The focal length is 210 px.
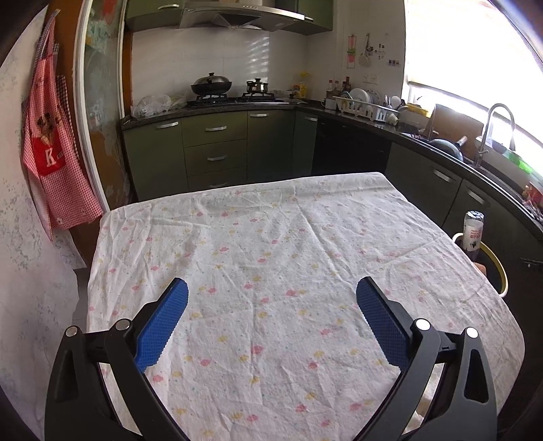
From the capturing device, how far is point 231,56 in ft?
4.592

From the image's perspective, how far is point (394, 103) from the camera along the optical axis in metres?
1.096

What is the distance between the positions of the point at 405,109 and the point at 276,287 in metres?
1.561

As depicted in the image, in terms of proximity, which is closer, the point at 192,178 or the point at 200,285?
the point at 200,285

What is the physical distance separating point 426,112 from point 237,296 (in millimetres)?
1556

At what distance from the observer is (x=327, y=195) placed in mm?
394

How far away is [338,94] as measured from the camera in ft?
4.580

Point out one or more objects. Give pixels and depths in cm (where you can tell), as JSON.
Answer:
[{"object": "red checked apron", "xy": [51, 153]}, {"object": "tablecloth", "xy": [272, 244], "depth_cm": 28.3}, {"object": "bin", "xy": [499, 271]}]

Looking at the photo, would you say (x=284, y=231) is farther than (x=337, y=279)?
Yes

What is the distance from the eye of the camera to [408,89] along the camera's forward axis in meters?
1.057

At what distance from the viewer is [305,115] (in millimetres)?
1354

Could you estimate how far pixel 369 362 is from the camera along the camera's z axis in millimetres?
150

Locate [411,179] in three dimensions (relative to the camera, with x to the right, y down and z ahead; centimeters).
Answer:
(66.1, -20.4, 79.2)

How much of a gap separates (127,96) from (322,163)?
1.599 meters

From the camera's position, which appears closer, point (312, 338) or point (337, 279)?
point (312, 338)

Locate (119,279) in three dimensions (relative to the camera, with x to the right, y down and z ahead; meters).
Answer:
(-0.193, 0.072, 0.211)

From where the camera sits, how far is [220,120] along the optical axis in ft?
4.155

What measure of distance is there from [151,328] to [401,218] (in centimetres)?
42.0
